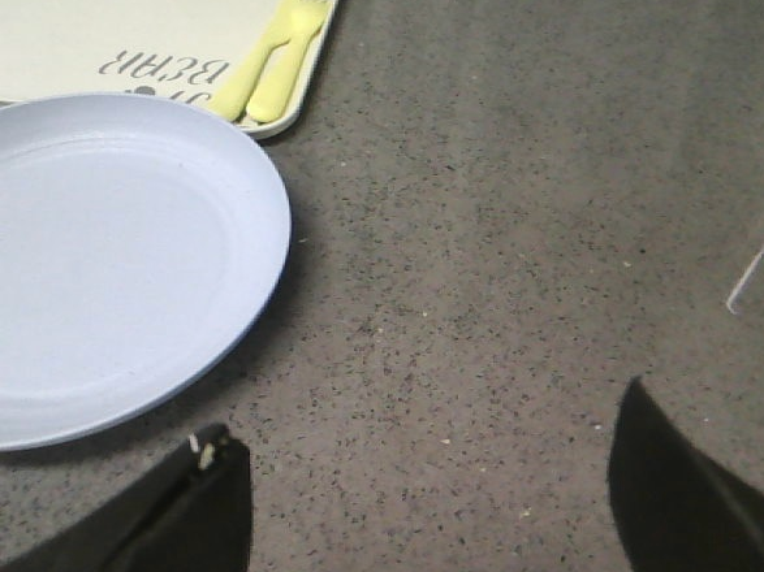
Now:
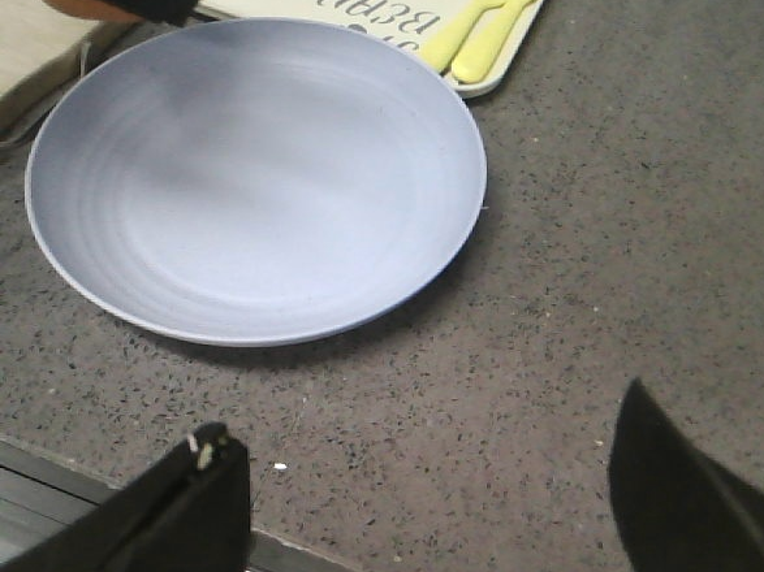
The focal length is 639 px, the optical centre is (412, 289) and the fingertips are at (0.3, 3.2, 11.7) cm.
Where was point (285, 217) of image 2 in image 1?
[91, 297]
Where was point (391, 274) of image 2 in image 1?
[213, 329]
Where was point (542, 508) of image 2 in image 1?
[401, 521]
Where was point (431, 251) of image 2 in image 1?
[249, 297]
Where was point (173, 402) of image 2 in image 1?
[2, 517]
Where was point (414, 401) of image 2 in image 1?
[260, 449]
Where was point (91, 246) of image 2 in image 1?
out of view
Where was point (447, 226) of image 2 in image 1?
[261, 268]
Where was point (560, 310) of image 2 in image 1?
[391, 323]
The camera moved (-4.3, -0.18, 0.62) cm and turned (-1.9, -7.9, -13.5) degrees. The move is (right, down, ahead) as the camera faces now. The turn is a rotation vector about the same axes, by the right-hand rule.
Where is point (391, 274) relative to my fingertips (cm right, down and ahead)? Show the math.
In image 1: (213, 329)
Lens distortion: small
With the camera's turn undone = (213, 329) rotated by (1.9, 7.9, 13.5) degrees = (304, 271)
Parallax in x = 304 - 391 = -87 px
Pixels from centre = 304 - 412 = -108 px
Depth = (focal length × move right - pixels from centre × move ahead) / parallax = (639 × (-4.3) - (-108) × 0.62) / (-87) = (-2747.7 - (-66.96)) / (-87) = -2680.74 / (-87) = 30.8 cm
Right of the camera = (x - centre x) × depth / focal length = (391 - 412) × 30.8 / 639 = -1.0 cm
Down from the camera = (y - centre y) × depth / focal length = (274 - 289) × 30.8 / 639 = -0.7 cm
From the fingertips = (right, down, depth) - fingertips = (-1.0, -0.7, 30.8) - (0.3, 3.2, 11.7) = (-1.3, -3.9, 19.1) cm
Between the fingers? no
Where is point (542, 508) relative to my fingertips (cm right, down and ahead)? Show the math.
In image 1: (401, 521)
Lens distortion: small
With the camera's turn undone = (401, 521) rotated by (1.9, 7.9, 13.5) degrees = (437, 499)
Parallax in x = 437 - 542 = -105 px
Pixels from centre = 437 - 412 = 25 px
Depth = (focal length × move right - pixels from centre × move ahead) / parallax = (639 × (-4.3) - 25 × 0.62) / (-105) = (-2747.7 - 15.5) / (-105) = -2763.2 / (-105) = 26.3 cm
Right of the camera = (x - centre x) × depth / focal length = (542 - 412) × 26.3 / 639 = 5.4 cm
Down from the camera = (y - centre y) × depth / focal length = (508 - 289) × 26.3 / 639 = 9.0 cm
From the fingertips = (right, down, depth) - fingertips = (5.4, 9.0, 26.3) - (0.3, 3.2, 11.7) = (5.1, 5.8, 14.6) cm
Between the fingers? no
